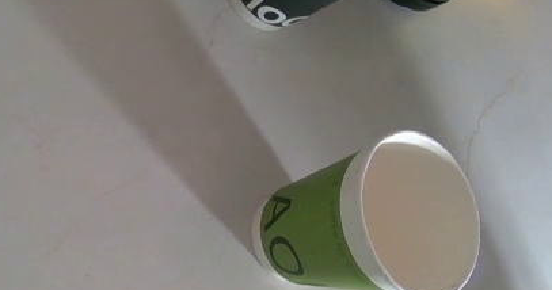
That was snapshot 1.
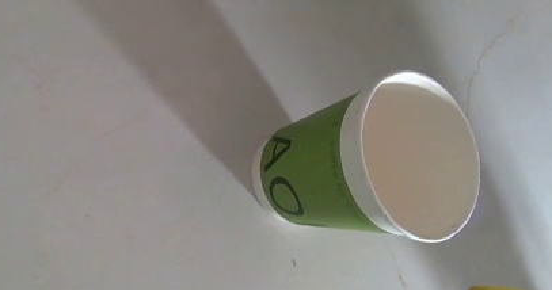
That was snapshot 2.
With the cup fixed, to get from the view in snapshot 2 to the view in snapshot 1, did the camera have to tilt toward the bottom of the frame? no
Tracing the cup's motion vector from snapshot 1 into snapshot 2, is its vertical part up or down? up
